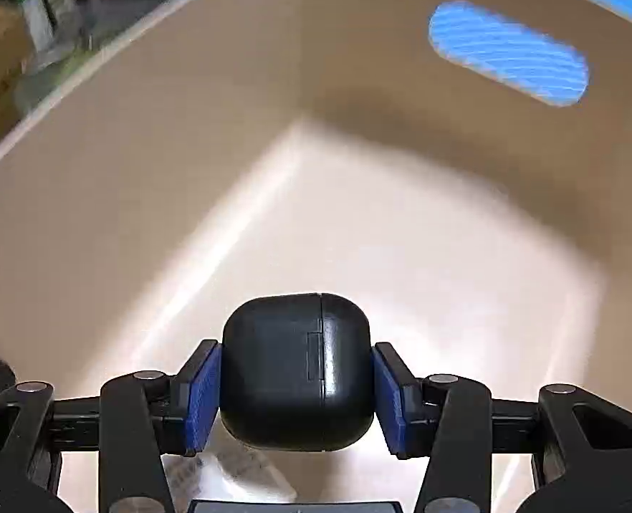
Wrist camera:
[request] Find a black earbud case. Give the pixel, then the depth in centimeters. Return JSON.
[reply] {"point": [297, 370], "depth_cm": 12.6}
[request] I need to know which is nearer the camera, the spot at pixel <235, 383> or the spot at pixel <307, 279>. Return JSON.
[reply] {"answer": "spot at pixel <235, 383>"}
